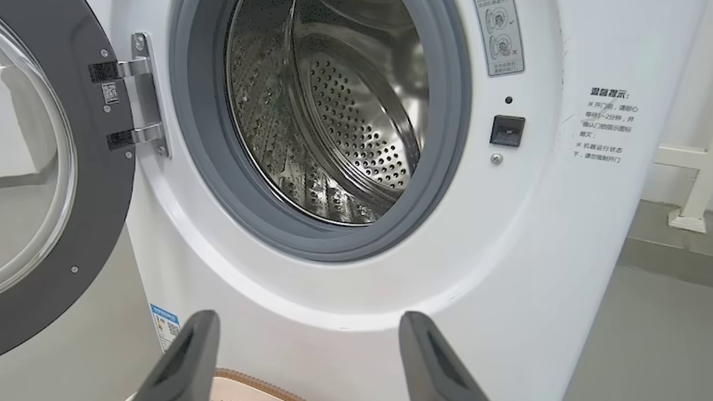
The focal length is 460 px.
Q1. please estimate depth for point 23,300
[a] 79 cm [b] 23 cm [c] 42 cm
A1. [c] 42 cm

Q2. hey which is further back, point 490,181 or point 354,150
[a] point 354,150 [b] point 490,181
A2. [a] point 354,150

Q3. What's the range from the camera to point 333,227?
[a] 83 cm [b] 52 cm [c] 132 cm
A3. [b] 52 cm

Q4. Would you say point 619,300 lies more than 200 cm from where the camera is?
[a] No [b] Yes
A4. [a] No

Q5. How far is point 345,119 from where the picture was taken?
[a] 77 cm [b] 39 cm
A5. [a] 77 cm

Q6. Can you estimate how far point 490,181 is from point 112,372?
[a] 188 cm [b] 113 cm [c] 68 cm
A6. [c] 68 cm

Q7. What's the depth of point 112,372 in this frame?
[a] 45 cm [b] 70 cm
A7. [b] 70 cm

